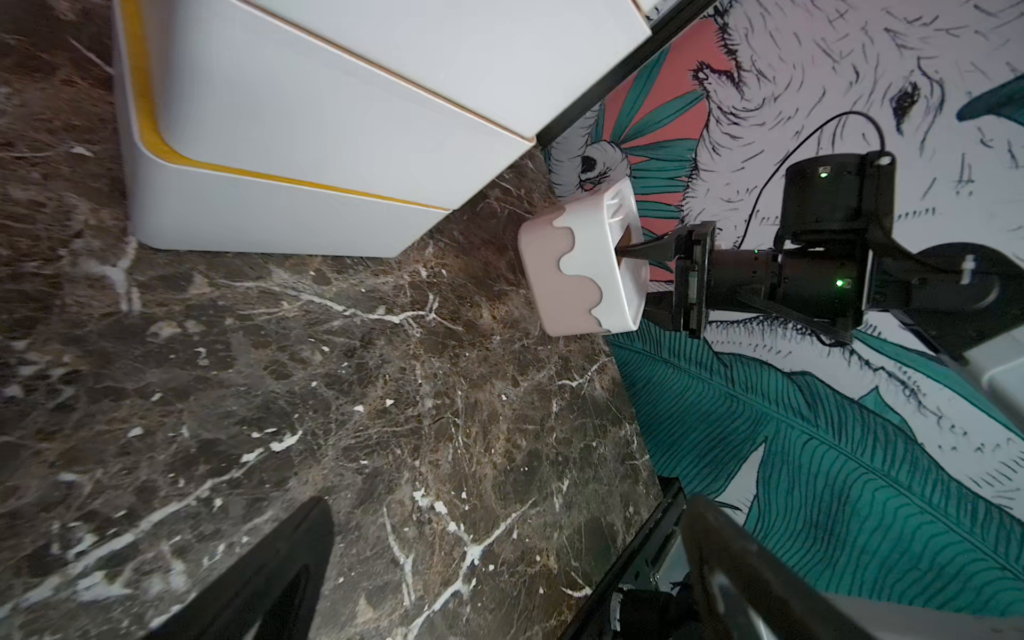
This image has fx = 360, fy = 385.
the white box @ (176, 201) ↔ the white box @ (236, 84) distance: 0.092 meters
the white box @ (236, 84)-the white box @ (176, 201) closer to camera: the white box @ (236, 84)
